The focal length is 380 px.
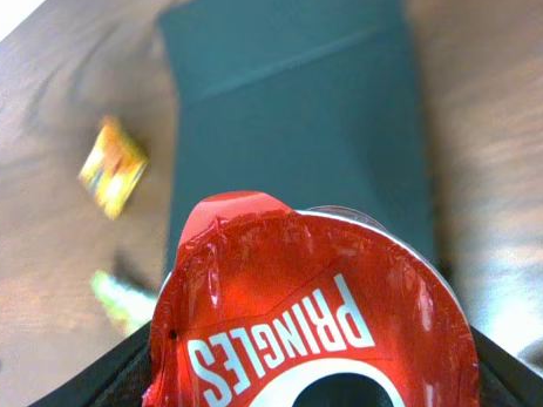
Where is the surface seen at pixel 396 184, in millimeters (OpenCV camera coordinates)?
(79, -12, 235)

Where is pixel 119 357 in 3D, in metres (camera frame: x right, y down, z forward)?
(-0.029, 0.029, 0.074)

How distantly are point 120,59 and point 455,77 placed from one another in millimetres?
295

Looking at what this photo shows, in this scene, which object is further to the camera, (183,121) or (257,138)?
(183,121)

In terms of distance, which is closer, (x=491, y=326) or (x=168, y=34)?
(x=491, y=326)

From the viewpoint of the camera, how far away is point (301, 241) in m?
0.07

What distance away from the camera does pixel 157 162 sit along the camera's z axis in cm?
37.0

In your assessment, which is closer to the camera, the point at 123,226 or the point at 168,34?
the point at 168,34

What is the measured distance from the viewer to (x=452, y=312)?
7.0 cm

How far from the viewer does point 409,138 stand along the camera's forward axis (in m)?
0.23

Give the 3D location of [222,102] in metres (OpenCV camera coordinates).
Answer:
(-0.039, -0.081, 0.309)

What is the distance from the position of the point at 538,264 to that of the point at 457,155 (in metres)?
0.09

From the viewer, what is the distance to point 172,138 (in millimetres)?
353

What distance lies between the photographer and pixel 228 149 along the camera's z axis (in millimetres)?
293

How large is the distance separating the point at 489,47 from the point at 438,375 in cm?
21.5

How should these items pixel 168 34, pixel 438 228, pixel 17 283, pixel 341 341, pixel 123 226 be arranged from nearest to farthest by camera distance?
pixel 341 341
pixel 438 228
pixel 168 34
pixel 123 226
pixel 17 283

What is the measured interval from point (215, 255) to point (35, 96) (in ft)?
1.52

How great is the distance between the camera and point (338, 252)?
7.4cm

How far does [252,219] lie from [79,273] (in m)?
0.47

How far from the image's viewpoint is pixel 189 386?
76 mm

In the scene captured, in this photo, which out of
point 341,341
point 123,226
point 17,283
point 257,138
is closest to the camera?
point 341,341

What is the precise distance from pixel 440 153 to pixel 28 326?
0.60 metres

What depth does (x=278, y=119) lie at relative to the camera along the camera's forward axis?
0.27 metres
